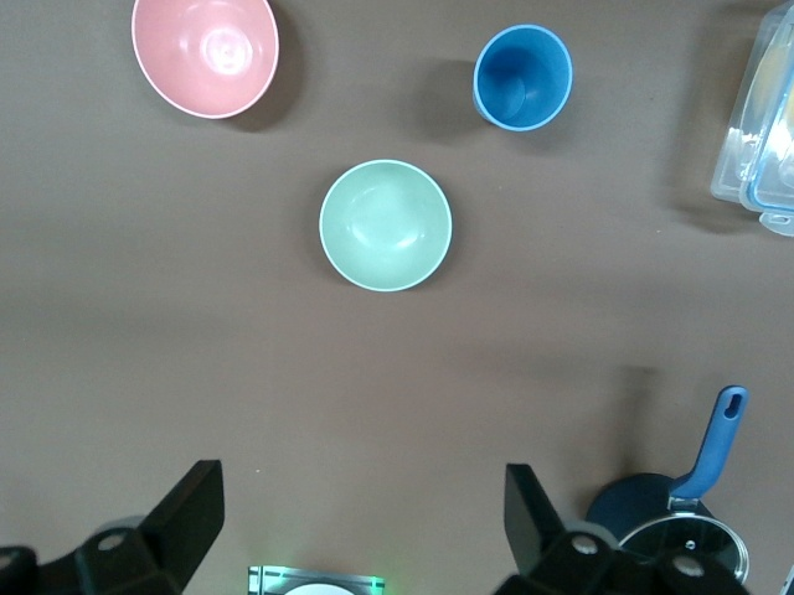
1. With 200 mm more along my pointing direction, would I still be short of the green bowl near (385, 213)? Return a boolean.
true
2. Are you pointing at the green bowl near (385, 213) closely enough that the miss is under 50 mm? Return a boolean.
false
